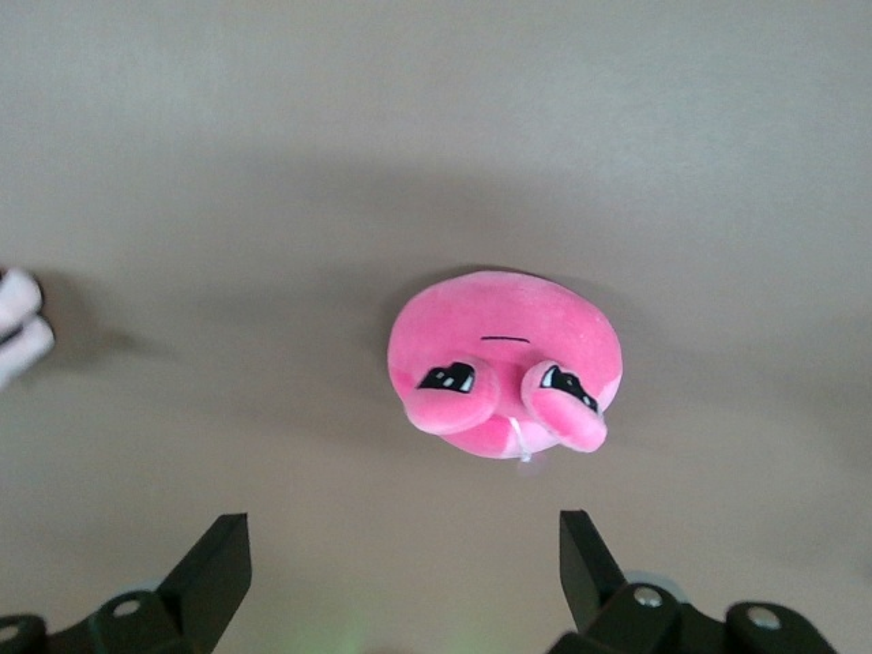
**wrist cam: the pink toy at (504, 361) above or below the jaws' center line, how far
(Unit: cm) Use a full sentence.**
The TCP, moving up or down in the tool frame to center on the pink toy at (504, 361), needs to go 1.4 centimeters up.

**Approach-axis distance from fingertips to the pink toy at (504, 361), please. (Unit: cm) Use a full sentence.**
Measured along the approach axis, the fingertips are short of the pink toy at (504, 361) by 20.3 centimeters.

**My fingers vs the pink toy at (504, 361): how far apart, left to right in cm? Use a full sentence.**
Measured left/right from the fingertips, the pink toy at (504, 361) sits 5.8 centimeters right.

